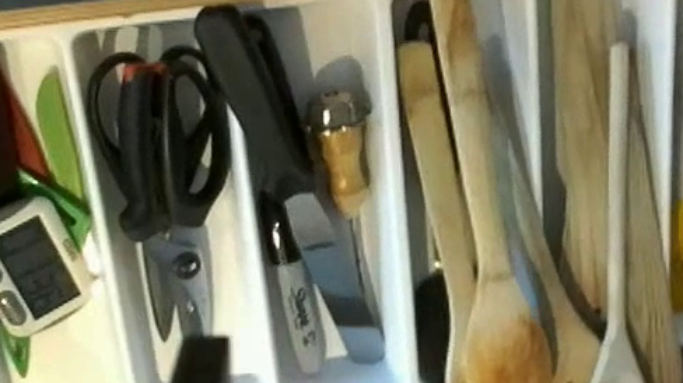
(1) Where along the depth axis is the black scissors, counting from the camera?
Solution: 61.5 cm.
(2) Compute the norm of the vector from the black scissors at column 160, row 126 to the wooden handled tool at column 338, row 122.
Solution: 11.0 cm.
